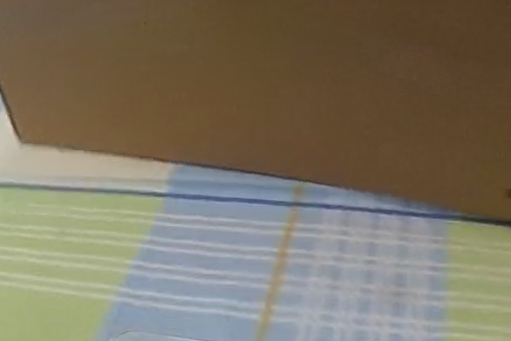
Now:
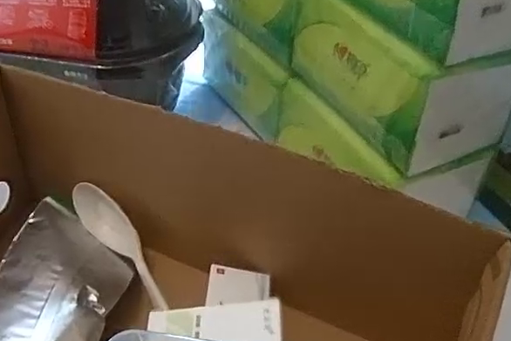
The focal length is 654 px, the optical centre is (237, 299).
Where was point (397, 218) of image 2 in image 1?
out of view
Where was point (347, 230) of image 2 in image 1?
out of view
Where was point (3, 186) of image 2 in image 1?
out of view
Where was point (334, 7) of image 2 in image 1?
out of view
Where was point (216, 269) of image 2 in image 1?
out of view
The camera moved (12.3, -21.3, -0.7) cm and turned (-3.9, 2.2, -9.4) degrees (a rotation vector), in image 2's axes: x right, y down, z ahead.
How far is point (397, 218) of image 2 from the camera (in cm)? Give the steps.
Match in image 1: out of view, so can't triangulate
Depth by eye ~ 32.7 cm
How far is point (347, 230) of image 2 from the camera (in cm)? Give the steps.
Match in image 1: out of view, so can't triangulate
Depth by eye ~ 35.0 cm
